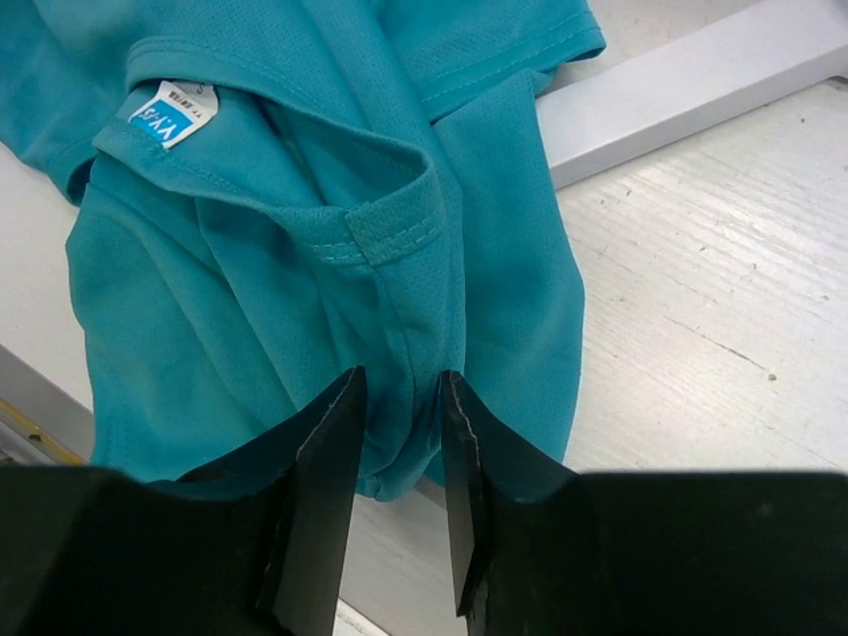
The side offset from the fingertips to the t-shirt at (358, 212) works out to 0.4 inches to the left.
The approach depth from the fingertips to the white label is about 3.1 inches.
The remaining forward travel before the fingers are even with the t-shirt is 0.8 inches.
The TCP must translate sideways to align with the white label, by 2.9 inches to the left.
